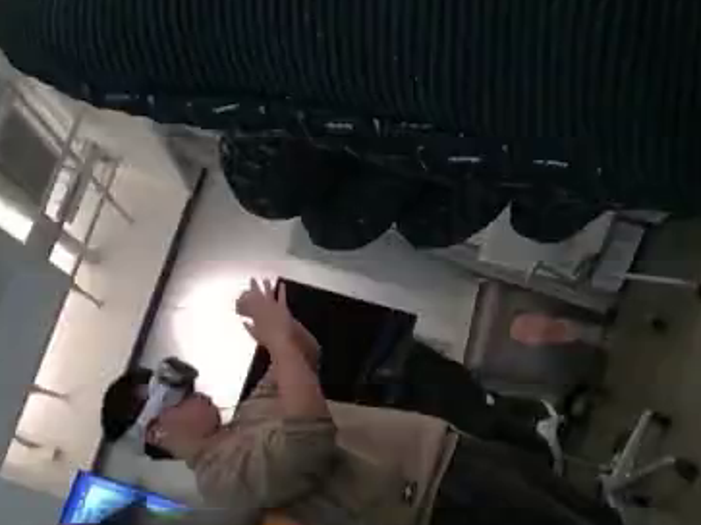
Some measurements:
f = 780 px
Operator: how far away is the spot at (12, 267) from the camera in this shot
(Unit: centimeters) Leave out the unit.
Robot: 332
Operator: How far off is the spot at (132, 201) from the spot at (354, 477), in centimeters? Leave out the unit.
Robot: 317
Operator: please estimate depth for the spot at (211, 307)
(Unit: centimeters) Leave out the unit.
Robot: 427
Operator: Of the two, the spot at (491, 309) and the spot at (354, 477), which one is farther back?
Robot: spot at (491, 309)
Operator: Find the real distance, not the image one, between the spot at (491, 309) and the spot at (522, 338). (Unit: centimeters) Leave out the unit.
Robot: 23
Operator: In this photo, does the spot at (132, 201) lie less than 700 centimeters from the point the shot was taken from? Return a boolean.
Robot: true
